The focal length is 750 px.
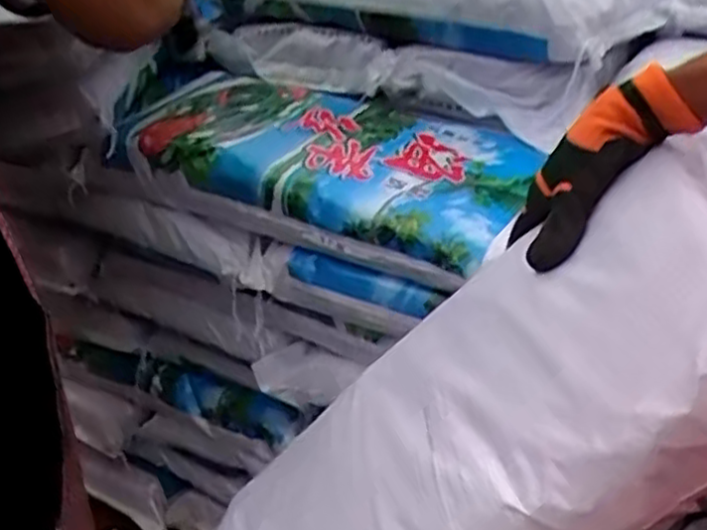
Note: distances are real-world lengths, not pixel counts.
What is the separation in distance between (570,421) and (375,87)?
1.924ft

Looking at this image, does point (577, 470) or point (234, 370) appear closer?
point (577, 470)

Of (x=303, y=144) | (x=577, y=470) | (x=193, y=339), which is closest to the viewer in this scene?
(x=577, y=470)

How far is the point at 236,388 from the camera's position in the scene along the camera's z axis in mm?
1026

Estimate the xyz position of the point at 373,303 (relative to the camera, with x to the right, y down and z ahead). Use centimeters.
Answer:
(2.1, 3.9, 75.5)

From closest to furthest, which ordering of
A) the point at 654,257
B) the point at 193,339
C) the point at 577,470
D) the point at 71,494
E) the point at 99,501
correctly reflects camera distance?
the point at 577,470
the point at 654,257
the point at 71,494
the point at 193,339
the point at 99,501

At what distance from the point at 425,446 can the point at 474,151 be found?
1.307ft

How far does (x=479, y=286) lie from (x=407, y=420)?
119mm

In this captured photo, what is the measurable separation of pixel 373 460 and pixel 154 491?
2.456ft

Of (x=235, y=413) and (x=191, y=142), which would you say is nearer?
(x=191, y=142)

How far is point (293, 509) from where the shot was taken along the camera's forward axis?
0.59m

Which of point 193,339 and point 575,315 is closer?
point 575,315

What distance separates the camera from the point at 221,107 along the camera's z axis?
35.72 inches

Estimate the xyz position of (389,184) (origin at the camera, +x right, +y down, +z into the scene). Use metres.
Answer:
(0.036, -0.081, 0.748)

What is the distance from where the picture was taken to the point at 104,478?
117.5 cm

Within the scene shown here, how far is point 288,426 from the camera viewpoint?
40.21 inches

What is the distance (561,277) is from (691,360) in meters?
0.13

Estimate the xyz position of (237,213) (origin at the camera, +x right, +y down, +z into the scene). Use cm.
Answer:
(-12.9, -5.7, 83.1)

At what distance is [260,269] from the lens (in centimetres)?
82.5

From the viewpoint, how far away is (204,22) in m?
1.02

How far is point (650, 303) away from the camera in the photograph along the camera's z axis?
425mm

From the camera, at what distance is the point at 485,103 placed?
0.86 m

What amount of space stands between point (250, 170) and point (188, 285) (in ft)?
0.73
